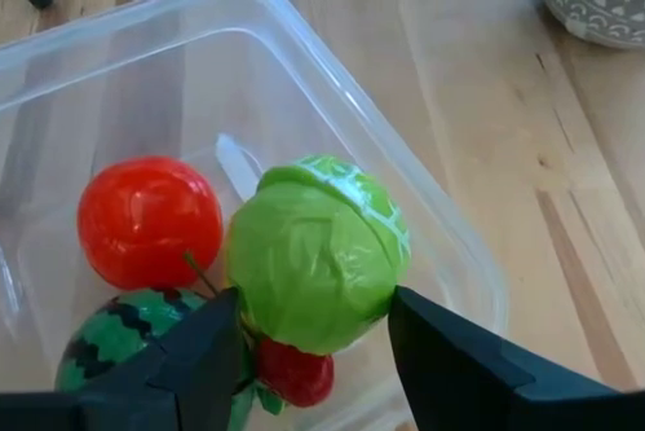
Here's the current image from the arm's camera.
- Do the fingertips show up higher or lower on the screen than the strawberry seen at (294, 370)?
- higher
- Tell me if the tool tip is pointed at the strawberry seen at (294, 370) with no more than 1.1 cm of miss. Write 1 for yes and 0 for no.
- 0
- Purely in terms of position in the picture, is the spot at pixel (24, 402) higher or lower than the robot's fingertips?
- lower
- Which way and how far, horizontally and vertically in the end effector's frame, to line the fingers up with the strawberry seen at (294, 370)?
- left 0.6 cm, then down 2.5 cm
